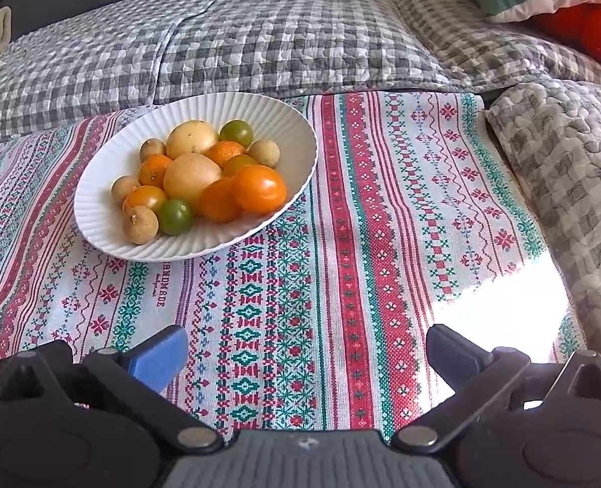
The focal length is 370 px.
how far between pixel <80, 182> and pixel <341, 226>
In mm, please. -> Approx. 230 mm
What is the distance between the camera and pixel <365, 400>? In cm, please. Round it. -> Approx. 20 cm
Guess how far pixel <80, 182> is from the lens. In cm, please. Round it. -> Approx. 29 cm
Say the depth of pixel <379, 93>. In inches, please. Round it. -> Approx. 14 in
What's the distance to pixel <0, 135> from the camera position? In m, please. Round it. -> Approx. 0.43 m
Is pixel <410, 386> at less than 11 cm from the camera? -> No
